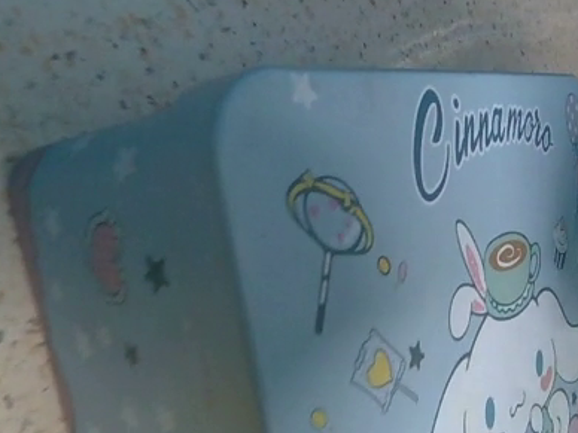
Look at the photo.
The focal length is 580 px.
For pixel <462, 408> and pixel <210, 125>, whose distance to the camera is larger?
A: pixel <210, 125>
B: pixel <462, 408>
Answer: B
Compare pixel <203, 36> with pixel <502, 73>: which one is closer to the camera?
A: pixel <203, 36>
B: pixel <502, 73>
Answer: B
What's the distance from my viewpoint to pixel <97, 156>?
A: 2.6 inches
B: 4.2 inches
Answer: B
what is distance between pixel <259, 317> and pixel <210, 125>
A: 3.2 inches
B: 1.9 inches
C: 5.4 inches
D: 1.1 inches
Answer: D
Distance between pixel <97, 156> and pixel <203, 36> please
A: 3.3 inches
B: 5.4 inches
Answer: A
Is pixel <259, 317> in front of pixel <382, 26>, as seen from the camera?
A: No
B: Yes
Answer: B
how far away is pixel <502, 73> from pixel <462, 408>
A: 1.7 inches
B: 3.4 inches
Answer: B
